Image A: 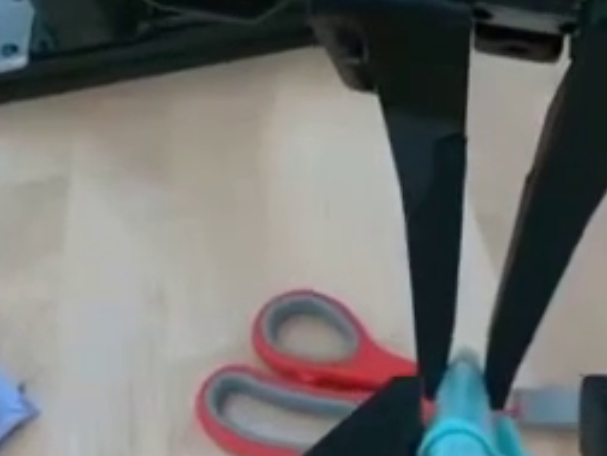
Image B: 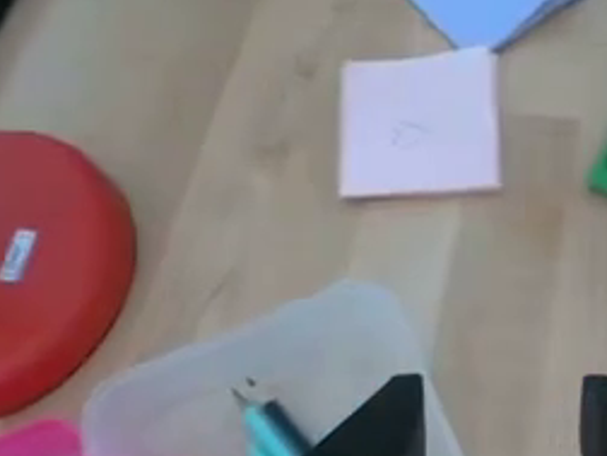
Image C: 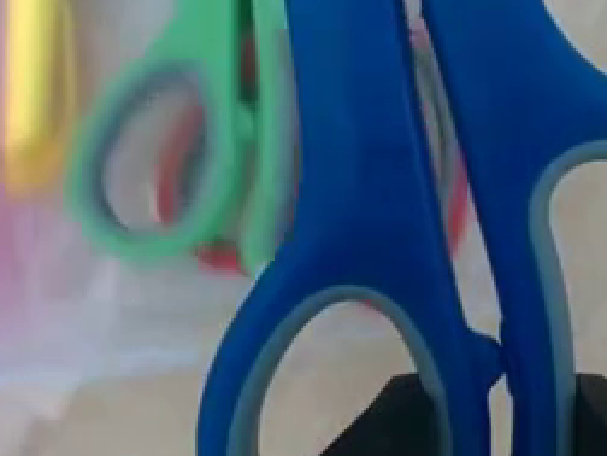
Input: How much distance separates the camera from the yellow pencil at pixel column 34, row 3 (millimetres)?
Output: 200 millimeters
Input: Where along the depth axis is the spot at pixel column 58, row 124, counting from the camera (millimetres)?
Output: 207 millimeters
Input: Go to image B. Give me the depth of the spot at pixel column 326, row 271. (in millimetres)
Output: 364 millimeters
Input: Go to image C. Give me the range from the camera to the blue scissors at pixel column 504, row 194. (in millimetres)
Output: 90 millimeters
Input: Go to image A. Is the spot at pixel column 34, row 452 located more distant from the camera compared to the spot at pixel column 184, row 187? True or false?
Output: false
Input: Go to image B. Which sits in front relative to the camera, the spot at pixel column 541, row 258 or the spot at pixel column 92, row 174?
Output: the spot at pixel column 541, row 258
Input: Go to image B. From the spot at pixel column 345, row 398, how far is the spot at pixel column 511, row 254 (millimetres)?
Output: 97 millimeters
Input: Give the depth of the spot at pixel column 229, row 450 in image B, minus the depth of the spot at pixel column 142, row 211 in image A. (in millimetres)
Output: -58 millimeters
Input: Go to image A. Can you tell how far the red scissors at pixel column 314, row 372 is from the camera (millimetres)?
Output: 298 millimeters
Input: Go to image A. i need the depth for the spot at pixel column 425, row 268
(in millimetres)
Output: 150 millimeters
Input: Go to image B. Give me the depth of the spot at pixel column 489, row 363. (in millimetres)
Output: 319 millimeters
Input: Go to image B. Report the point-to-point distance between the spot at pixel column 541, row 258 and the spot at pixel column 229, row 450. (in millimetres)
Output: 156 millimeters
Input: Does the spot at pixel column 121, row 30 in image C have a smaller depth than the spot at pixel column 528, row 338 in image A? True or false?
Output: false
